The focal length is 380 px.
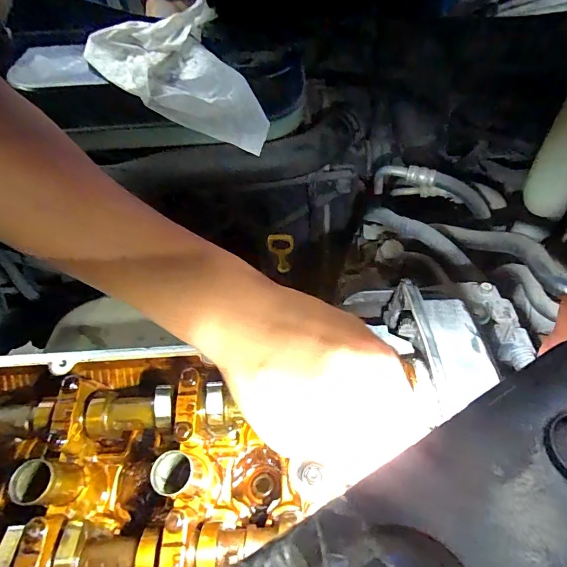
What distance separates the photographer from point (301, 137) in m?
0.436

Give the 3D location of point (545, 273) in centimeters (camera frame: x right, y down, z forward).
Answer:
(24.3, -1.0, 33.9)

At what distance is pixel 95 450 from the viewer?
0.314 m

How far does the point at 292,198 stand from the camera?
0.563 m

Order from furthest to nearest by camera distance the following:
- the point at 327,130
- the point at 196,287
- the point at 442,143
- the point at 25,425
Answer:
the point at 442,143 > the point at 327,130 > the point at 25,425 > the point at 196,287

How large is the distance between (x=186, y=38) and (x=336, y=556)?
0.423m

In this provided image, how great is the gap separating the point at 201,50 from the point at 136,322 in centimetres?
28.0

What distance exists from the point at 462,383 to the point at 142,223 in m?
0.217

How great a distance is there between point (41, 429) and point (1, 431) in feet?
0.103

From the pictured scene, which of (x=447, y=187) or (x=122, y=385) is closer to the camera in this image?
(x=122, y=385)

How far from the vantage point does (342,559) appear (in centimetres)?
8.9

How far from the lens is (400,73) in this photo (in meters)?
0.472

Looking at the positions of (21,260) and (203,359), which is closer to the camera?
(203,359)

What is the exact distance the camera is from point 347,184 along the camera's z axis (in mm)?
550

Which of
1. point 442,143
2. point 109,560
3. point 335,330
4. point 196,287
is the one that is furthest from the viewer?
point 442,143

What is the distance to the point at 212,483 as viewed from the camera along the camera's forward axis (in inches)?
11.80

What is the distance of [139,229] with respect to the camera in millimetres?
237

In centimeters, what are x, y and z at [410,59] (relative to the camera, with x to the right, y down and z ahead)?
(15.2, -26.7, 45.5)

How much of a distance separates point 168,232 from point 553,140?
1.172 feet

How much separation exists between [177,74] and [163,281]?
23.8cm

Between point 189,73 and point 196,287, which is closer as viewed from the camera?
point 196,287

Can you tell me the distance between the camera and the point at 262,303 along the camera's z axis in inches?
8.69

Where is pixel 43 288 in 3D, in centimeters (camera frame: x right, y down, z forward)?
(-37.9, 0.9, 63.9)
